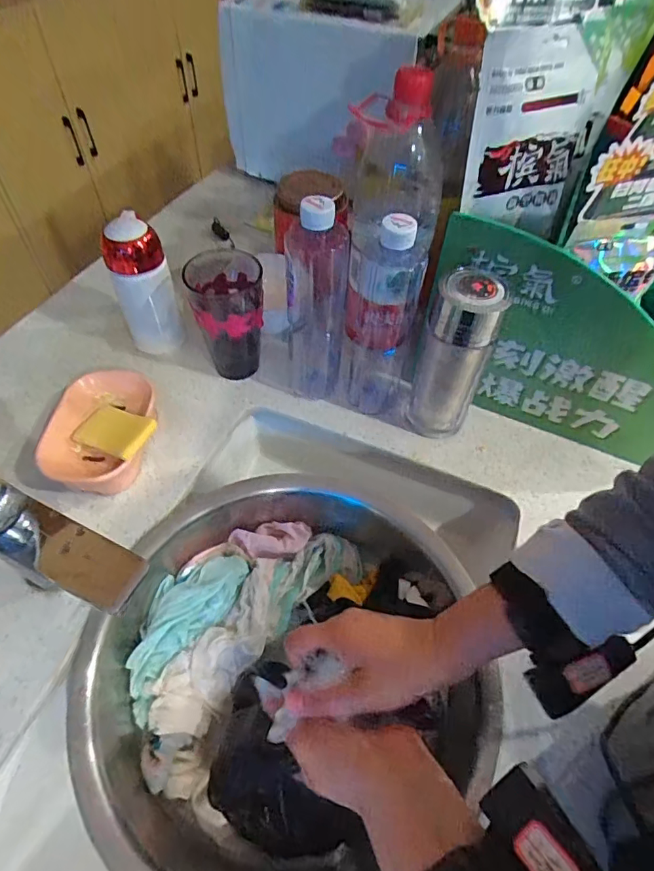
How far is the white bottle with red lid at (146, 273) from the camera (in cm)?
58.6
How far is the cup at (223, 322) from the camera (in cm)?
58.3
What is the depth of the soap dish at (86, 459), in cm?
53.0
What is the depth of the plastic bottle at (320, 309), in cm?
53.0
